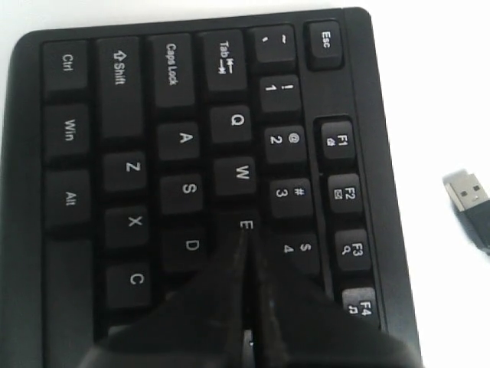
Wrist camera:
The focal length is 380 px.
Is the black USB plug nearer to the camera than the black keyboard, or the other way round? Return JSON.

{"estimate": "black keyboard"}

